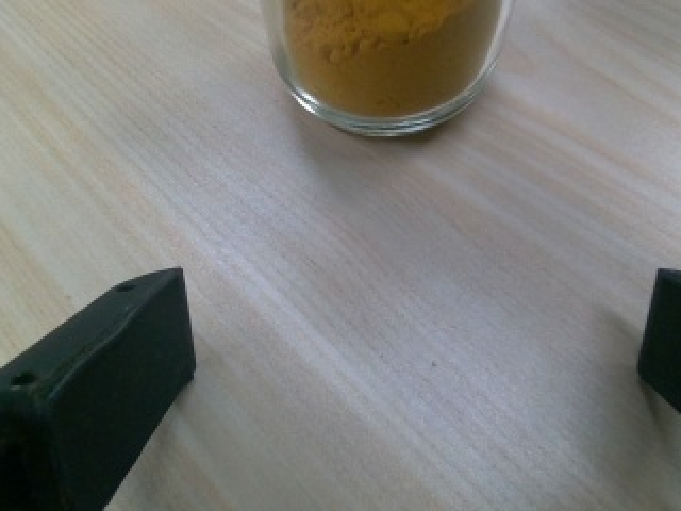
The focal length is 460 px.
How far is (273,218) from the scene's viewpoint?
9.1cm

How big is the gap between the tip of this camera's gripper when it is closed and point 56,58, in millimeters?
100

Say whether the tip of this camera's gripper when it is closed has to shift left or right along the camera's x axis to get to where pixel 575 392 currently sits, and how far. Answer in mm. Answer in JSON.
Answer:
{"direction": "right", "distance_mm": 21}

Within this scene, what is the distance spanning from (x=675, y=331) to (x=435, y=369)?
0.115 feet

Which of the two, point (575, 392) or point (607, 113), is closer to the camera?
point (575, 392)

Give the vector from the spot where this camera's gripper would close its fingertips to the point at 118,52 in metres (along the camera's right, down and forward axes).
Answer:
(-0.071, -0.056, 0.004)

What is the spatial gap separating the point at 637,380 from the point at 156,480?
7.7cm

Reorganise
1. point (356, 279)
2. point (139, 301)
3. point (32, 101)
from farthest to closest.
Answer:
point (32, 101)
point (356, 279)
point (139, 301)

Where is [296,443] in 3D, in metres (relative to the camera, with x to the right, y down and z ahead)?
(-0.007, 0.029, 0.071)

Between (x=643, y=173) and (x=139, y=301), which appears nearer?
(x=139, y=301)

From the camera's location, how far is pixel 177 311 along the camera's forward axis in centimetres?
6.5

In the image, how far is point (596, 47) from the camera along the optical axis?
10.8 centimetres

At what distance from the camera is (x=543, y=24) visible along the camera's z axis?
0.113m

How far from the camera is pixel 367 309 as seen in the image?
0.081 m

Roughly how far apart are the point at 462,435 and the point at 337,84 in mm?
62

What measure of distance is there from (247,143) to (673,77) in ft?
0.327

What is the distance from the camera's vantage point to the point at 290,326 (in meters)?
0.080

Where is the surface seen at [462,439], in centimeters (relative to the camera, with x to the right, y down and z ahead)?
(1.9, 2.8, 7.0)

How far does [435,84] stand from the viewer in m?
0.079

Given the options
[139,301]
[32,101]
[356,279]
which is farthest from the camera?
[32,101]

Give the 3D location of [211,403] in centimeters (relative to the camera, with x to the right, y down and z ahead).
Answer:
(-2.0, 2.4, 7.5)

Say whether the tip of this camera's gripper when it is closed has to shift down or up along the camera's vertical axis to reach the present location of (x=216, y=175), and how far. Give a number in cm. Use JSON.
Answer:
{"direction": "up", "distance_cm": 2.3}

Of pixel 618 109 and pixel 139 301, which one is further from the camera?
pixel 618 109

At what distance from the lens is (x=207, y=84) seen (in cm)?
10.9

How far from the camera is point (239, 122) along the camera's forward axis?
0.338 feet

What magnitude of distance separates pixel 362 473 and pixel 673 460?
0.156ft
